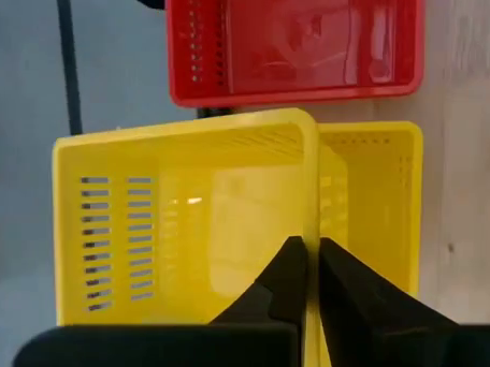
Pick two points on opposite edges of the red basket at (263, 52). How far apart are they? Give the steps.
Physical size ≈ 15.0 cm
Edges: (169, 53), (422, 53)
Size in the image = 422 − 169 = 253 px
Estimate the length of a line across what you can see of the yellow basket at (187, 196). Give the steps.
Physical size ≈ 17.5 cm
Edges: (56, 238), (420, 195)
Size in the image = √((420 − 56)² + (238 − 195)²) = 367 px
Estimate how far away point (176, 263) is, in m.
0.199
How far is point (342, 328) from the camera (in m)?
0.078
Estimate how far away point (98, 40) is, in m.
1.296
